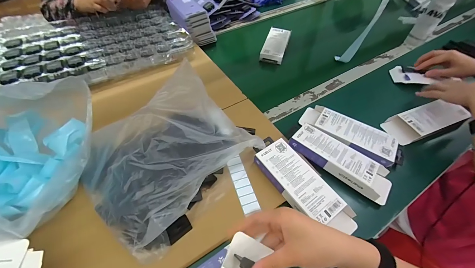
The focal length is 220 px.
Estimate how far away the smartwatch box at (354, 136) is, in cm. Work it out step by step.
Edge pixels: (305, 110), (396, 156)
True span ≈ 23.2 cm
Span in pixels = √((396 − 305)² + (156 − 110)²) = 102 px
Distance from the camera = focal length × true span ÷ span in pixels = 220 × 23.2 ÷ 102 = 50.0 cm
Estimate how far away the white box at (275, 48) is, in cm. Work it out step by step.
Edge pixels: (280, 28), (269, 62)
True span ≈ 12.2 cm
Span in pixels = √((280 − 269)² + (62 − 28)²) = 36 px
Distance from the camera = focal length × true span ÷ span in pixels = 220 × 12.2 ÷ 36 = 74.6 cm
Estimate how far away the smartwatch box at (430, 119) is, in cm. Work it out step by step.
Edge pixels: (390, 134), (459, 105)
True span ≈ 17.8 cm
Span in pixels = √((459 − 390)² + (134 − 105)²) = 75 px
Distance from the camera = focal length × true span ÷ span in pixels = 220 × 17.8 ÷ 75 = 52.2 cm
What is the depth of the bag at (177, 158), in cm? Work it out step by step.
Edge pixels: (102, 220), (219, 107)
True span ≈ 29.6 cm
Span in pixels = √((219 − 102)² + (220 − 107)²) = 163 px
Distance from the camera = focal length × true span ÷ span in pixels = 220 × 29.6 ÷ 163 = 40.0 cm
